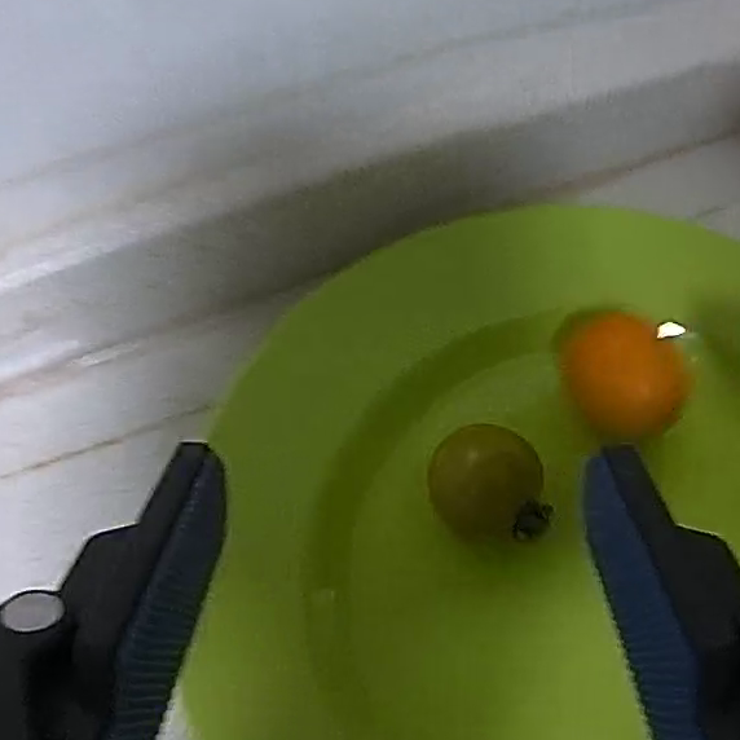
In relation to the lime-green plate seen at (417, 719), is the small orange fruit seen at (625, 375) right or left in the image?
[A] left
[B] right
Answer: B
Would the robot find the small orange fruit seen at (625, 375) narrow enough for its fingers, which open to 2 cm?
[A] No
[B] Yes
Answer: A
Compared to the small orange fruit seen at (625, 375), which way vertically is the lime-green plate seen at (417, 719) in the image, down or up?
[A] down
[B] up
Answer: A
